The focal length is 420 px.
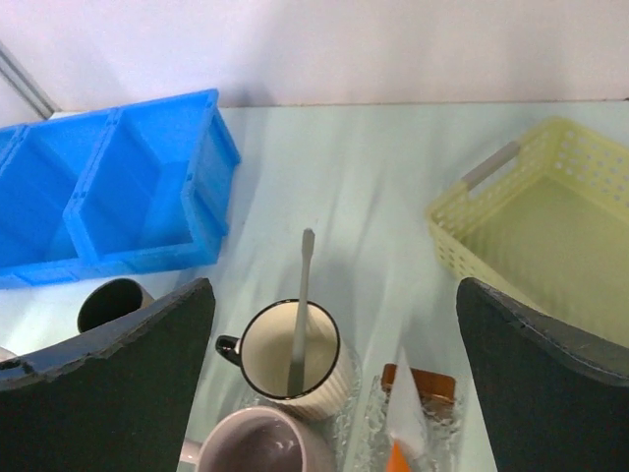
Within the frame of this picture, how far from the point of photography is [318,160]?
24.14 inches

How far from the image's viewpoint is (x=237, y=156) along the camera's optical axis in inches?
25.11

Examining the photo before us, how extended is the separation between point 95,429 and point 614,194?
20.74 inches

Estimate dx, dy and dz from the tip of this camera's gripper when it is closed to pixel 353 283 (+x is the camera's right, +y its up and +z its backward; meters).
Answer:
(0.038, -0.037, -0.333)

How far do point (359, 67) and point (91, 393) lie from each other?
2.152ft

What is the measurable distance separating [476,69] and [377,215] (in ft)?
0.922

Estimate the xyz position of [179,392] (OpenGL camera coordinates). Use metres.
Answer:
(-0.037, -0.043, -0.118)

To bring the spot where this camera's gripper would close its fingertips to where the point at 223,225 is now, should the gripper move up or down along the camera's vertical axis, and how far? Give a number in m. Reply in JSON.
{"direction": "up", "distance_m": 0.031}

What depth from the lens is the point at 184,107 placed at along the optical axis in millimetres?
617

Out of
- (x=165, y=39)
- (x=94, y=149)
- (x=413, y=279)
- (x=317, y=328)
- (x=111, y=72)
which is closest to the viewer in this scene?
(x=317, y=328)

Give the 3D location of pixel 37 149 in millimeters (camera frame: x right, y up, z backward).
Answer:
(-417, 130, -654)

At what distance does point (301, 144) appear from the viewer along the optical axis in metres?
0.646

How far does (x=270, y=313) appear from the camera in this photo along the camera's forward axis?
1.240ft

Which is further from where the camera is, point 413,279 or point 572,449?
point 413,279

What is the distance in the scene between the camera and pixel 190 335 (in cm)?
12.8

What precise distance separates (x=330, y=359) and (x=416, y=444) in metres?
0.120

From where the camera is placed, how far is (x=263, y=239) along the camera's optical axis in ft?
1.817

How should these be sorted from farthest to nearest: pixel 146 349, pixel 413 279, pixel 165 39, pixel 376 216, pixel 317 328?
1. pixel 165 39
2. pixel 376 216
3. pixel 413 279
4. pixel 317 328
5. pixel 146 349

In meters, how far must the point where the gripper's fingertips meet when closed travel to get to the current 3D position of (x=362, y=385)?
0.297

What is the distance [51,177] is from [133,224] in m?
0.186

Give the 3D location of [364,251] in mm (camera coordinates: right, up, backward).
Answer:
(60, -18, -505)

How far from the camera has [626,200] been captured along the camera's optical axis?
1.434ft

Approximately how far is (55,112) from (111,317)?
68.3cm

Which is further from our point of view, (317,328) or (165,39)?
(165,39)

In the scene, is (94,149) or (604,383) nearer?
(604,383)

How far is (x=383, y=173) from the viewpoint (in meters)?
0.569

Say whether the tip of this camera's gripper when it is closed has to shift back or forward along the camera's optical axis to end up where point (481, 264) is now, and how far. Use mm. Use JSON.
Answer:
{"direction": "forward", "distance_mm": 229}
